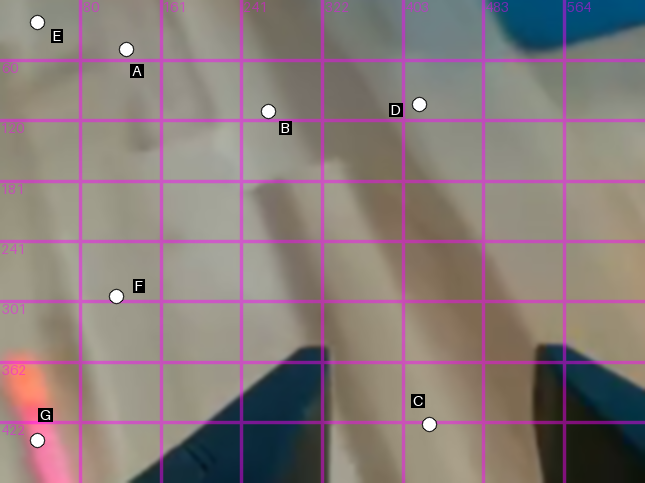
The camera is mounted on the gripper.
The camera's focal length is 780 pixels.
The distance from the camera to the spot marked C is 31 cm.
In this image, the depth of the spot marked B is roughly 39 cm.
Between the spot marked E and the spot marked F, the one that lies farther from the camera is the spot marked E.
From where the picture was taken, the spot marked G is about 32 cm away.
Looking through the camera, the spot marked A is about 41 cm away.
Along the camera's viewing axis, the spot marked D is 38 cm out.
